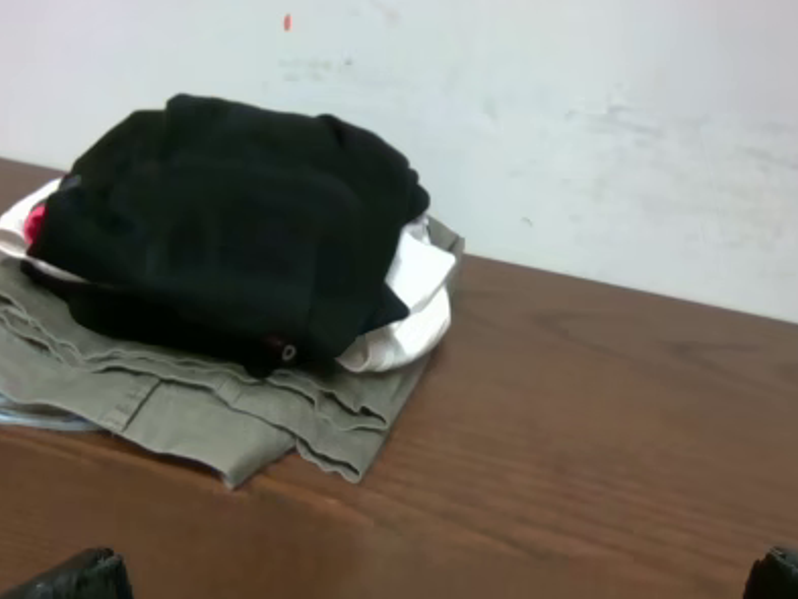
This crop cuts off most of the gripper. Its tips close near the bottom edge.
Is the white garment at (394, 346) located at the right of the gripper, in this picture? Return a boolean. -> False
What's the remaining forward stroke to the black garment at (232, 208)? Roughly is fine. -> 276 mm.
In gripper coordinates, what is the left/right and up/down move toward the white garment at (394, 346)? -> Left: 29 mm and down: 91 mm.
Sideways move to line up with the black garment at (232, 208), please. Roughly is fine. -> Left: 113 mm.
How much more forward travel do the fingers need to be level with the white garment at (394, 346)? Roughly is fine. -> 268 mm.
